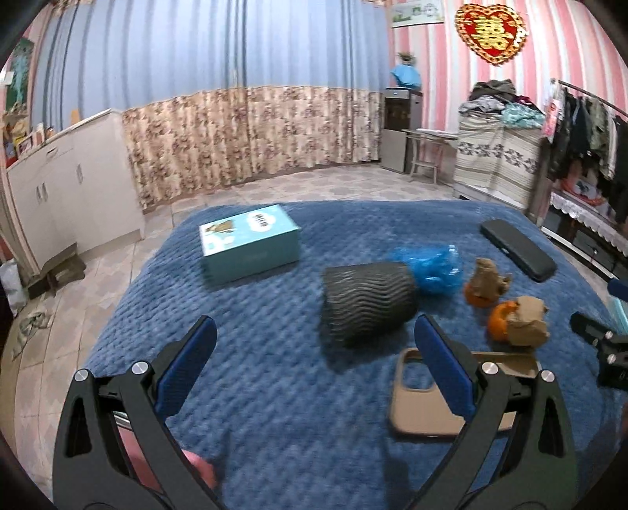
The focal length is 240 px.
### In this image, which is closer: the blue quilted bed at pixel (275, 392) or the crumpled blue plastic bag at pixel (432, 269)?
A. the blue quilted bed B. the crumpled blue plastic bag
A.

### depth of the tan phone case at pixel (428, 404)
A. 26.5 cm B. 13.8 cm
B.

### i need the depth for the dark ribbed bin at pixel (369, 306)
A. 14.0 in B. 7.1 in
B.

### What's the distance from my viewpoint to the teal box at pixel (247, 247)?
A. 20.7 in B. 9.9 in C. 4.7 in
B.

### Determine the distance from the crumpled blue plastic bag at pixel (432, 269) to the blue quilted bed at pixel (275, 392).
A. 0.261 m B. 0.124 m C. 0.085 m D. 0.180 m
D.

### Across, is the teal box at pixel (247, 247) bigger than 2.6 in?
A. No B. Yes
B.

